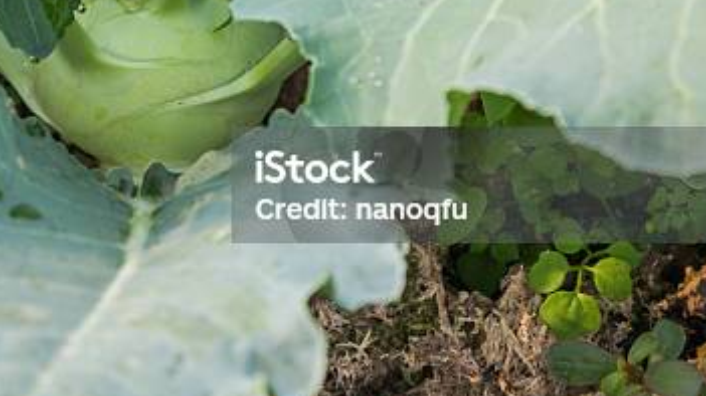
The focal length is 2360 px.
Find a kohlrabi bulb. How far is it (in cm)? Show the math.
Pixel: (161, 75)
Endpoints: (35, 99), (292, 53)
Size in the image = sqrt((292 - 35)^2 + (99 - 53)^2) = 261 px
Physical size ≈ 7.9 cm
Distance from the camera = focal length * physical size / size in the image = 2360 * 7.9 / 261 = 71.4 cm
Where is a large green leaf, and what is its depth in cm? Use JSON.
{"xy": [63, 316], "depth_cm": 55.6}
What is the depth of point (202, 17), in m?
0.716
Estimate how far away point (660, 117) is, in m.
0.552
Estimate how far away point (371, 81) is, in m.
0.603
